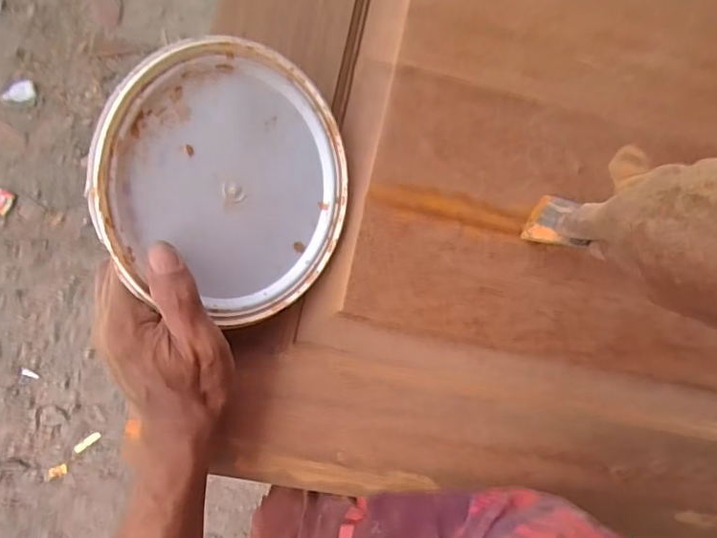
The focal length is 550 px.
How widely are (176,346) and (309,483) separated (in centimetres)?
17.0

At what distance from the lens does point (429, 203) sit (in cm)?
42.2

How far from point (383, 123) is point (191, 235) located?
16.8 cm

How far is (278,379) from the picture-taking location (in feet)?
1.33

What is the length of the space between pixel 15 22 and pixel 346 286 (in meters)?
1.06

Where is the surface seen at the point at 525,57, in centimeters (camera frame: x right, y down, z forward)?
(12.6, -16.1, 43.0)

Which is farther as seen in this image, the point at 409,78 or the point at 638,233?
the point at 409,78

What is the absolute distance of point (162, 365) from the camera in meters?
0.32

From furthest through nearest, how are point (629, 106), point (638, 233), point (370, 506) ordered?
point (629, 106) > point (370, 506) > point (638, 233)

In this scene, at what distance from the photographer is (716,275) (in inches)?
10.60

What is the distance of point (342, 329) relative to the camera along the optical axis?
41.8 cm

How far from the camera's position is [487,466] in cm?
44.0

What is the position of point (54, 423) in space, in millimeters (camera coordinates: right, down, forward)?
(-639, 324, 1115)

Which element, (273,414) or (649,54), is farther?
(649,54)

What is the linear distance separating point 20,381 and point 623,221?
1.19 m

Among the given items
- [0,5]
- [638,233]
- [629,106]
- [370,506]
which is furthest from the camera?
[0,5]

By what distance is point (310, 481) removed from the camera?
41.8cm

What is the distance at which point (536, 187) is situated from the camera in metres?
0.44

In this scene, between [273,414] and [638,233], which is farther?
[273,414]

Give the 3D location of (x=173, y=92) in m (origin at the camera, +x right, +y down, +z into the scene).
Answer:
(-0.109, -0.104, 0.319)

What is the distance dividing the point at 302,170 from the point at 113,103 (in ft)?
0.45

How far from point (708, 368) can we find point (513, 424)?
7.10 inches

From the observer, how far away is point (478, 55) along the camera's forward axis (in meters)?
0.42
